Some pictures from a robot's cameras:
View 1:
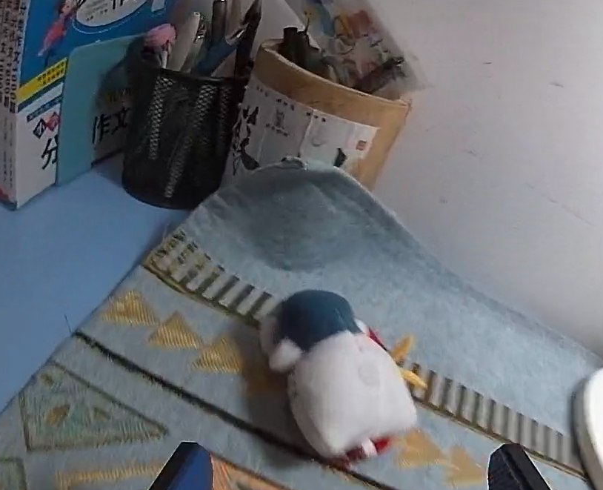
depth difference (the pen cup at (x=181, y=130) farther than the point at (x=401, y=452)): 8 cm
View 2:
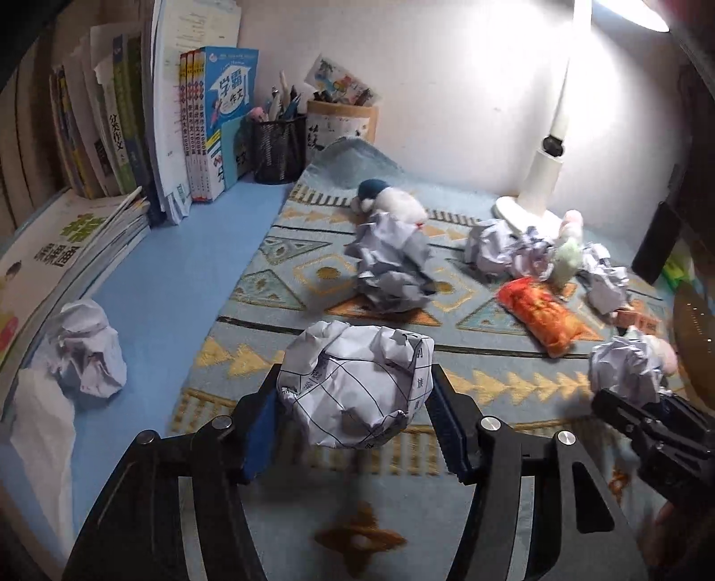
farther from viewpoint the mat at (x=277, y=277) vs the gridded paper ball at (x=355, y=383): The mat
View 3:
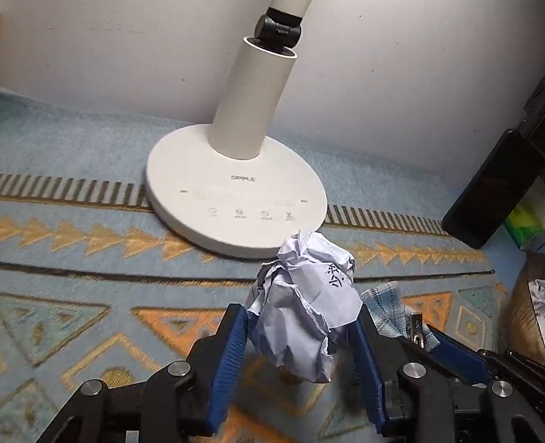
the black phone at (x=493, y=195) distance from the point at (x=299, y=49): 28 cm
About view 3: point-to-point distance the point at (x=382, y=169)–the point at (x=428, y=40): 18 cm
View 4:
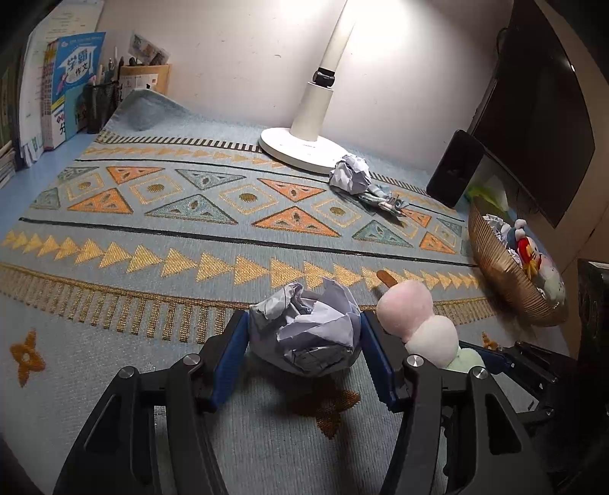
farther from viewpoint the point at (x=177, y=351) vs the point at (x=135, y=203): The point at (x=135, y=203)
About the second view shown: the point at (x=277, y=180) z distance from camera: 35 cm
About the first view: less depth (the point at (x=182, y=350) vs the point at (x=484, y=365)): The point at (x=182, y=350)
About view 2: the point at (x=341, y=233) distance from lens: 26 cm
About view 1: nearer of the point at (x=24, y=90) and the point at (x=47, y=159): The point at (x=24, y=90)
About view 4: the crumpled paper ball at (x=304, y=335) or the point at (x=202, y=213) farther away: The point at (x=202, y=213)
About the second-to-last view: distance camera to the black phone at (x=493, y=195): 29 cm
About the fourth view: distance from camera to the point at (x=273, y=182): 25 cm
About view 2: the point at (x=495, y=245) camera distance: 22 cm
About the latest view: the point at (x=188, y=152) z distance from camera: 26 cm
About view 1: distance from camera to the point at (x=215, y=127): 27 cm
